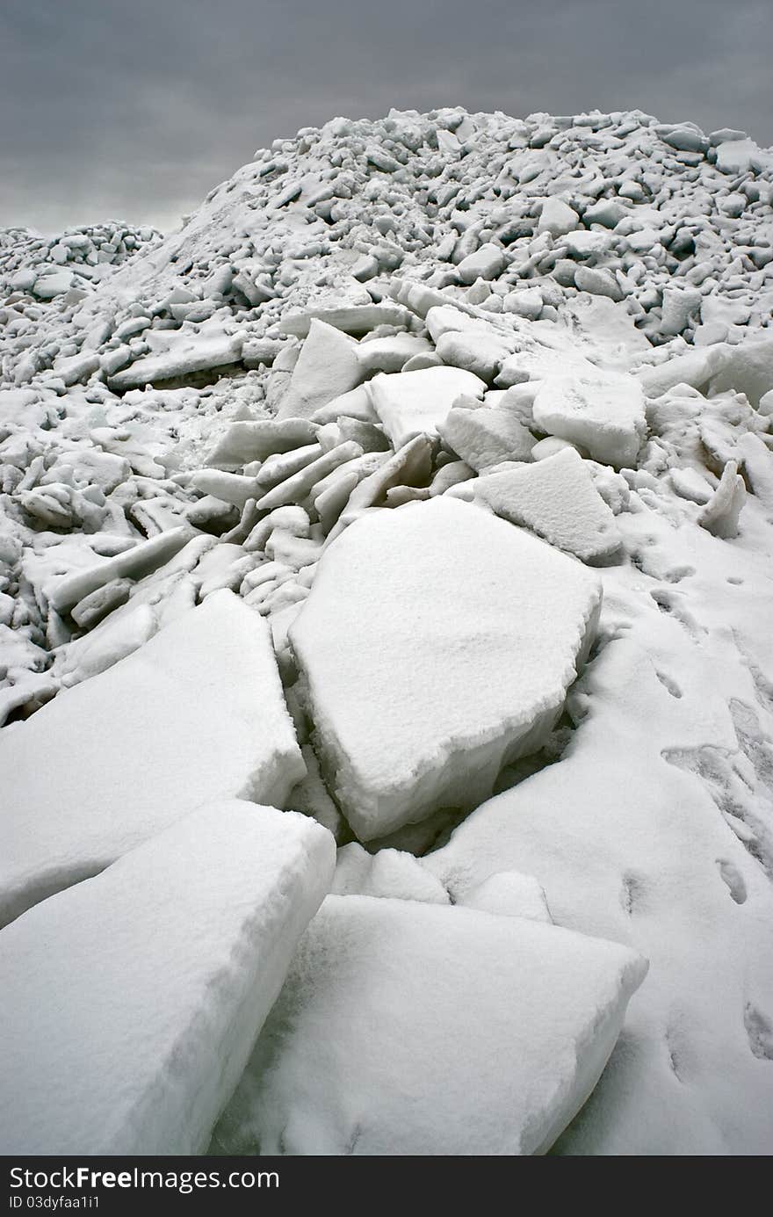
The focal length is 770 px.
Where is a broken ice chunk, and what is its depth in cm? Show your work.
Position in the image: (429, 1034)
Edge pixels: (242, 1078), (637, 987)
Size in pixels = √((637 - 242)² + (1078 - 987)²) = 405 px
True size ≈ 109.6 cm
Depth = focal length × true size / size in pixels = 770 × 109.6 / 405 = 208.4 cm
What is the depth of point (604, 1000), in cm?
209.9
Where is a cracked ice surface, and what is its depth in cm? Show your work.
Position in the image: (436, 656)
Edge pixels: (349, 819), (509, 527)
Size in pixels = √((509 - 349)² + (819 - 527)²) = 333 px
True size ≈ 147.8 cm
Depth = focal length × true size / size in pixels = 770 × 147.8 / 333 = 341.8 cm
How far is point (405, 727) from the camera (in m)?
3.001
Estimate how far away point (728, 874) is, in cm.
283.2
